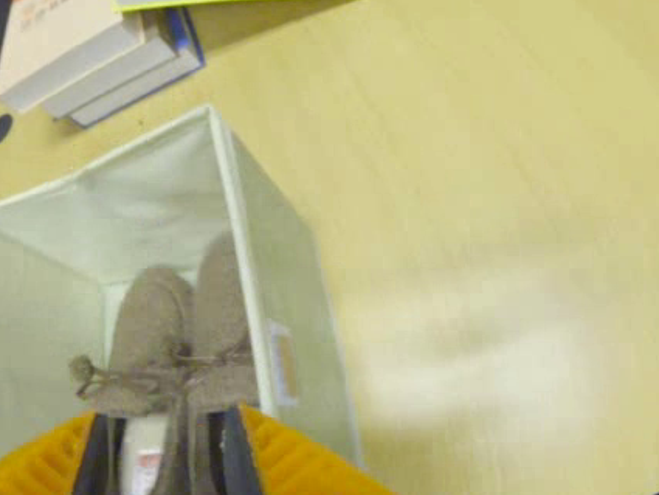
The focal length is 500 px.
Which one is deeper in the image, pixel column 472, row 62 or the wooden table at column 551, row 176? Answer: pixel column 472, row 62
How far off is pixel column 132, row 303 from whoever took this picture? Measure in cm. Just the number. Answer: 35.5
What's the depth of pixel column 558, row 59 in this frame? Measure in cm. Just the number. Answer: 37.2
